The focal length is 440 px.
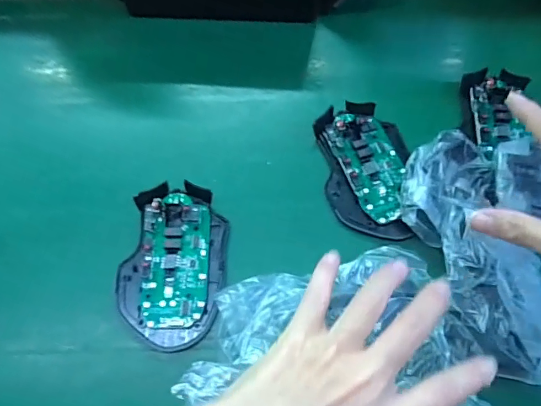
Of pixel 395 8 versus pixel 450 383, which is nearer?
pixel 450 383

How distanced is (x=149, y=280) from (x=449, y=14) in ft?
1.39

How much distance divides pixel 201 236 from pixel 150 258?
0.127 ft

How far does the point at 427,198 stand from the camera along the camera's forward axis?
0.30m

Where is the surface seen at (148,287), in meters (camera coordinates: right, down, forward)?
(-0.085, 0.058, 0.300)

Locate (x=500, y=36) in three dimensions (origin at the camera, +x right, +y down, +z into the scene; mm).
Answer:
(251, -182, 480)

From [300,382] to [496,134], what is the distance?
269 millimetres

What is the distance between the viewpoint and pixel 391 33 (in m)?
0.49

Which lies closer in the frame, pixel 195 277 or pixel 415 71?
pixel 195 277

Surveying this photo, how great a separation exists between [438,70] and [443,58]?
0.046 ft

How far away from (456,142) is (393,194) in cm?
5.7

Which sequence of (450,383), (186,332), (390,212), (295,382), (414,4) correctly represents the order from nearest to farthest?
(295,382), (450,383), (186,332), (390,212), (414,4)

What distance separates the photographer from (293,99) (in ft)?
1.25

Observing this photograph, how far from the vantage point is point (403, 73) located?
51.5 centimetres

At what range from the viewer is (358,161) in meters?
0.34

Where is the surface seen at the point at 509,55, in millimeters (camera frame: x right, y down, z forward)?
(264, -163, 486)

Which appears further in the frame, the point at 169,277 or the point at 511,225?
the point at 169,277

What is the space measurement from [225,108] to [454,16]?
0.29 metres

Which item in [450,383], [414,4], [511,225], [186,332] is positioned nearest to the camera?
[450,383]

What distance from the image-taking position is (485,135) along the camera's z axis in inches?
13.78

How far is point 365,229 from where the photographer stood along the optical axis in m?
0.33

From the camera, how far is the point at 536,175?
12.55 inches

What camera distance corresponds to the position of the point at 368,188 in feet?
1.09
